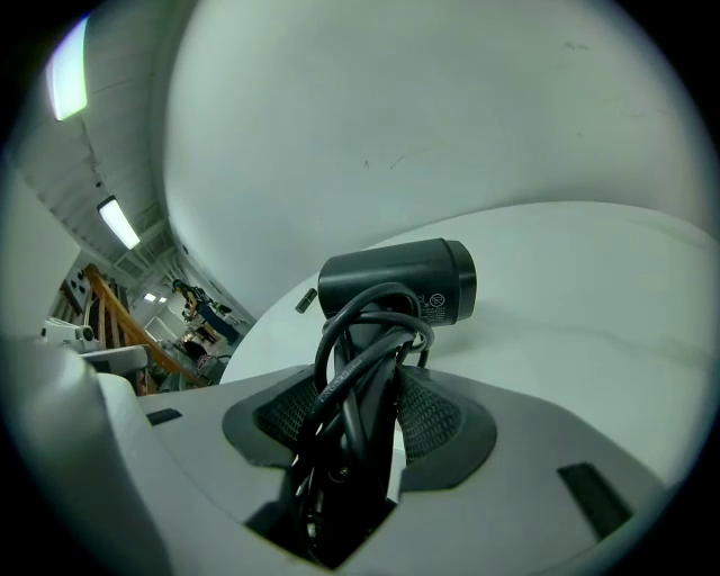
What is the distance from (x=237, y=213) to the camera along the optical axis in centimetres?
76.4

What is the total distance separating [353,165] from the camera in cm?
40.2

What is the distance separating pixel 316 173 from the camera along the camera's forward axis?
458 millimetres

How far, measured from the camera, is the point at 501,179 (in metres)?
0.275

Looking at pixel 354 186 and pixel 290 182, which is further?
pixel 290 182

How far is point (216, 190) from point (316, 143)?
30.45 inches

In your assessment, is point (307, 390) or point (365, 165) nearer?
point (307, 390)

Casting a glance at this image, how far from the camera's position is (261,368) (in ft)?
1.058

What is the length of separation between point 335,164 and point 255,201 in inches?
18.49

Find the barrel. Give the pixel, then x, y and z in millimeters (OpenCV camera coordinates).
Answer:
[388,263], at (19, -15, 117)

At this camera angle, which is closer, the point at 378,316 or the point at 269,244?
the point at 378,316

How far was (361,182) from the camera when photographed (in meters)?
0.428

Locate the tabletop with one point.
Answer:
(585,294)

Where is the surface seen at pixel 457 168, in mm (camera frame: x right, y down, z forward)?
(216, -262, 307)

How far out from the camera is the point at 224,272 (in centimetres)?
160.9

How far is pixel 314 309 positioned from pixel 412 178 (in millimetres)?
400

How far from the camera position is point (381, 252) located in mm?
123

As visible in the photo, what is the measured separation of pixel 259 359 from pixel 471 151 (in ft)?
2.221

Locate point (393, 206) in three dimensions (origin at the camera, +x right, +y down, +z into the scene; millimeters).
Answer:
(88, -216, 439)
